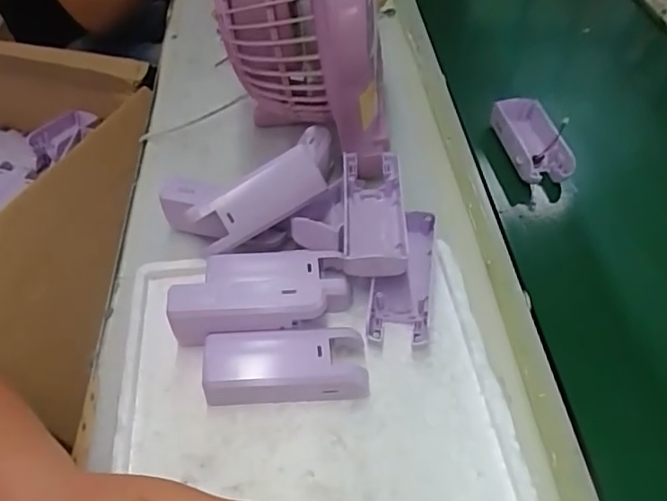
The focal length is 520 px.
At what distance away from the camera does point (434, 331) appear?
0.38 meters

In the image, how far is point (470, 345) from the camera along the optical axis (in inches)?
14.78

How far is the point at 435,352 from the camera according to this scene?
0.38 meters

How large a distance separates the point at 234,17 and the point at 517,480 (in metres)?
0.38

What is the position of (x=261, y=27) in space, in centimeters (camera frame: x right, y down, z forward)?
(-5.6, -16.4, 40.7)

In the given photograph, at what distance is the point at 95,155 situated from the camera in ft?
1.79

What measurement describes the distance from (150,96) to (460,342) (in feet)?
1.54

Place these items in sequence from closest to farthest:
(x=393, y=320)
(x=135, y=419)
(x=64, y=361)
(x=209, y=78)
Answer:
1. (x=135, y=419)
2. (x=393, y=320)
3. (x=64, y=361)
4. (x=209, y=78)

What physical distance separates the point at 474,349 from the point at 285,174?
0.619ft

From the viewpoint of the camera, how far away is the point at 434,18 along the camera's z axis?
71.83 inches

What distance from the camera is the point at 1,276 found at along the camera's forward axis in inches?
16.81

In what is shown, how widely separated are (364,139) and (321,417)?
0.26 metres

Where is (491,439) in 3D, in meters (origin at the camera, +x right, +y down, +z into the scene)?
(0.099, 0.120, 0.328)

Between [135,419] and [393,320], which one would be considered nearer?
[135,419]

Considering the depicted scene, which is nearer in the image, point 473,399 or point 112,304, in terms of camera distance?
point 473,399

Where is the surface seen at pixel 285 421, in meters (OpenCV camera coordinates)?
(-0.032, 0.114, 0.332)

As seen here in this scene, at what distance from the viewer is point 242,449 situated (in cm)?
31.8

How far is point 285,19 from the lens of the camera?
0.40 meters

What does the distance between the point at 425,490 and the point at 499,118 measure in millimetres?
411

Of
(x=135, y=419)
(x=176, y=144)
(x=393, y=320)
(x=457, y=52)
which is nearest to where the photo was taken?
(x=135, y=419)

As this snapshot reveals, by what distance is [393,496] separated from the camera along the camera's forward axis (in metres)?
0.30

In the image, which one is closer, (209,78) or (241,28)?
(241,28)

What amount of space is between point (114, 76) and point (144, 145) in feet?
0.64
